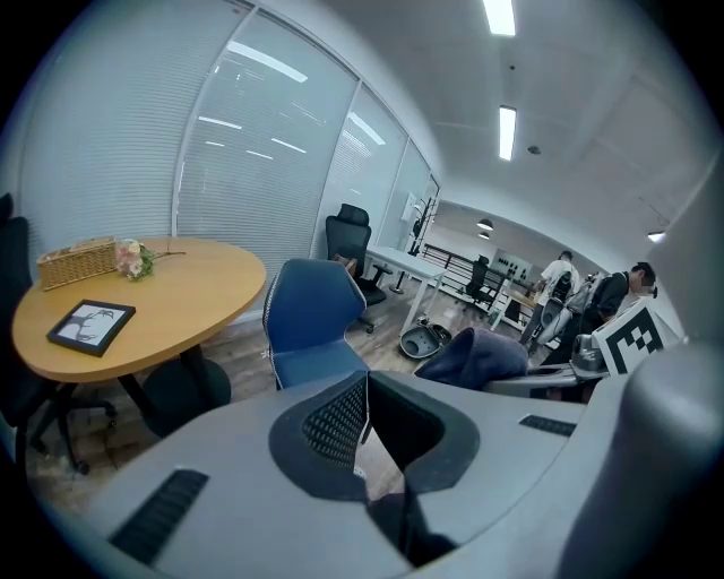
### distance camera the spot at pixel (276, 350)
0.63 m

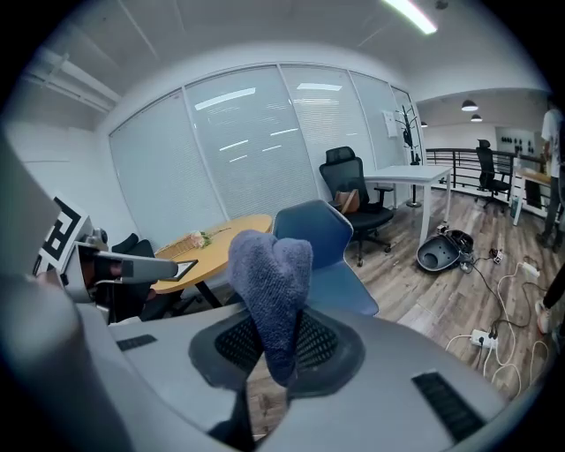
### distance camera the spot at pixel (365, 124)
1.39 m

